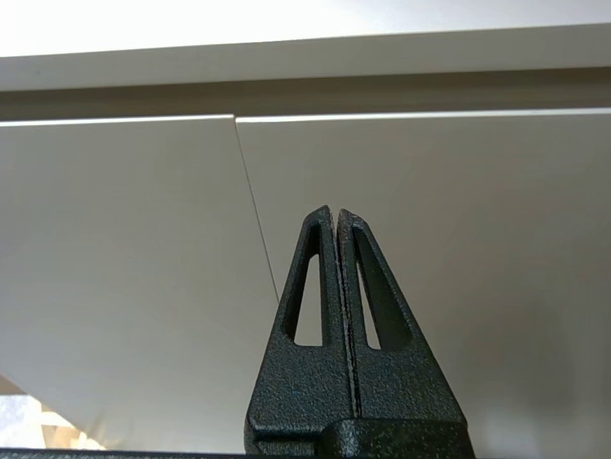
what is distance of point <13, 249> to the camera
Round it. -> 0.41 meters
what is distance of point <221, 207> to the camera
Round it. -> 0.33 meters
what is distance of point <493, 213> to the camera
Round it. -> 0.31 meters
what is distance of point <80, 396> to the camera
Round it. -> 0.69 meters
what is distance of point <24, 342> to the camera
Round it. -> 0.56 meters
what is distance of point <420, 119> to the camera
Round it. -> 0.26 meters
